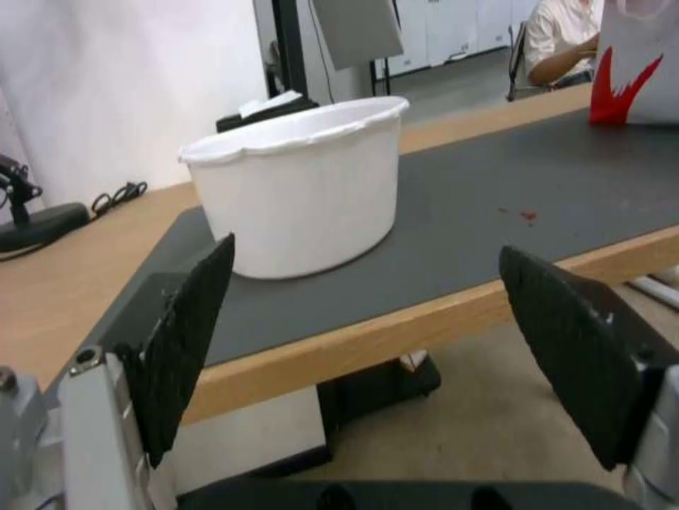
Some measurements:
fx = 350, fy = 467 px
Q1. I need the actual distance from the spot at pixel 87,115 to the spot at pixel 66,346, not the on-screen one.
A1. 24.7 inches

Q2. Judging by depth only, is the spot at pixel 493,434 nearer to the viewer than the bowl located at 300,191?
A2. No

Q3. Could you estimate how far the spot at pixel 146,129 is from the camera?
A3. 30.6 inches

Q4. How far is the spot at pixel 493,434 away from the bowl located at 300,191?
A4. 43.1 inches

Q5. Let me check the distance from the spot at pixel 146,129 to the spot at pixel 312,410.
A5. 29.7 inches

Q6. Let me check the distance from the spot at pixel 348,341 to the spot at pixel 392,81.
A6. 118.6 inches

